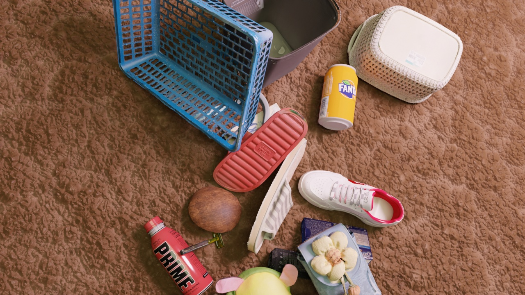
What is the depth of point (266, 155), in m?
0.757
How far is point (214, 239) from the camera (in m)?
0.752
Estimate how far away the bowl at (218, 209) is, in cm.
79.6
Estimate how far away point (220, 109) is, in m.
0.863
